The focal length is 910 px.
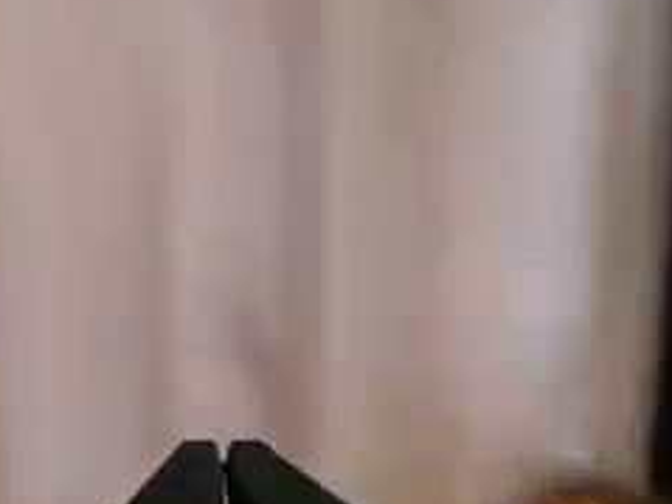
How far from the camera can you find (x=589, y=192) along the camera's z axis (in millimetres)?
329

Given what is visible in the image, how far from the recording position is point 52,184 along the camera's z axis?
21.2 cm

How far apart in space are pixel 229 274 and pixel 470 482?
122 millimetres

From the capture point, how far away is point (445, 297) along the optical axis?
11.74 inches

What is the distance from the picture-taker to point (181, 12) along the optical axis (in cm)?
23.1

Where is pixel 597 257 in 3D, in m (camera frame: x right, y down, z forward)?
(0.085, 0.003, 0.334)

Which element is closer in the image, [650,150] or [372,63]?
[372,63]

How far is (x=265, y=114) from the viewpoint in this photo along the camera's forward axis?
0.820 ft

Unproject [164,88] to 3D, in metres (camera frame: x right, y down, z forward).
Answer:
(-0.044, -0.041, 0.230)

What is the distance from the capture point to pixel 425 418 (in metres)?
0.300

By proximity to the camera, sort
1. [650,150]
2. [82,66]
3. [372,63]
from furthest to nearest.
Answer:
[650,150] → [372,63] → [82,66]

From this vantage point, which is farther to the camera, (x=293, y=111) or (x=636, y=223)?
(x=636, y=223)

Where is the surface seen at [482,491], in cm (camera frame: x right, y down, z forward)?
(4.7, 8.0, 31.7)

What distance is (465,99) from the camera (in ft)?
0.959

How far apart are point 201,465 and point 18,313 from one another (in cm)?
13.6

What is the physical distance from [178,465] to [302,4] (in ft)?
0.605

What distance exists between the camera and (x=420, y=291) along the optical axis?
0.292m

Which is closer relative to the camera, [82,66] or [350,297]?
[82,66]

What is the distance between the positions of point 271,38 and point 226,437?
108mm

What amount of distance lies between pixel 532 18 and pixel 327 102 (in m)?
0.079

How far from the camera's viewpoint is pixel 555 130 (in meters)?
0.317

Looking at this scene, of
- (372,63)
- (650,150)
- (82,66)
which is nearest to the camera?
(82,66)

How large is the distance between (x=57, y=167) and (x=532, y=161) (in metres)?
0.161
